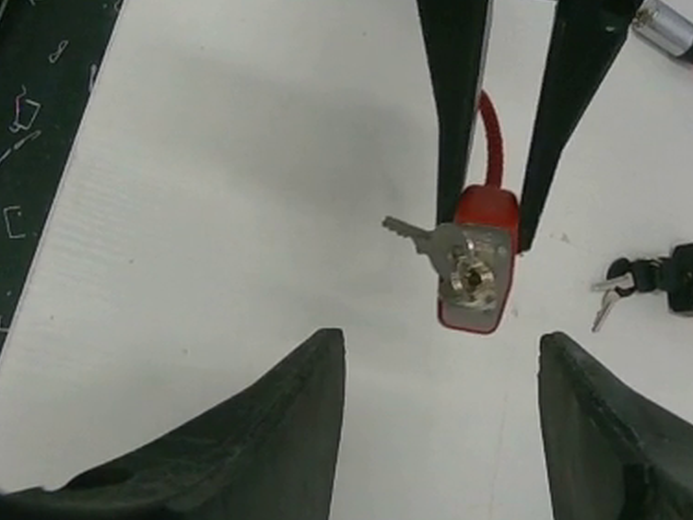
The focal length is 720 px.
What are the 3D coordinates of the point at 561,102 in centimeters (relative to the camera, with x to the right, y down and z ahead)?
(5.4, -4.0, 17.7)

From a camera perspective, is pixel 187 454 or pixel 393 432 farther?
pixel 393 432

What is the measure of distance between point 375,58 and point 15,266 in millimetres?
202

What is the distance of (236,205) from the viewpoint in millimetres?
346

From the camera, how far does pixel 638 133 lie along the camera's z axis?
46.6 centimetres

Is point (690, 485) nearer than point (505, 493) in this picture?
Yes

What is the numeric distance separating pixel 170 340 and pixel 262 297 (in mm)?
45

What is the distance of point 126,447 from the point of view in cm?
30.9

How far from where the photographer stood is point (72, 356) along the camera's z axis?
0.307 metres

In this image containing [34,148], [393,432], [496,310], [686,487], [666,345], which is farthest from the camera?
[666,345]

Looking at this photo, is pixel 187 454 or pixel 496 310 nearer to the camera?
pixel 187 454

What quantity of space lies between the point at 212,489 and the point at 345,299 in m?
0.286

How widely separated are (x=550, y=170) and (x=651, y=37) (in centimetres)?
35.0

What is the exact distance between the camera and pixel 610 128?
0.455m

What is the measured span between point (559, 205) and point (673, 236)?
10.1cm

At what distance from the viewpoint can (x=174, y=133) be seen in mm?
341

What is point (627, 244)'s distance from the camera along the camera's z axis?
0.444m

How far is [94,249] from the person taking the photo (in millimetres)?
318

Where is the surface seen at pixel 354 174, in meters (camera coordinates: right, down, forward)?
(0.005, -0.044, 0.373)

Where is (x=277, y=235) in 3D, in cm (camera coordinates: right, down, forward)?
(-3.2, -1.2, 35.1)

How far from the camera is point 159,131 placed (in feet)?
1.109

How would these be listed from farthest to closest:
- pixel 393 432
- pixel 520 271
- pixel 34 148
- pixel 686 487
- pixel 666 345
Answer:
pixel 666 345, pixel 520 271, pixel 393 432, pixel 34 148, pixel 686 487

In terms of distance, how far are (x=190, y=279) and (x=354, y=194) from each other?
9.3 cm
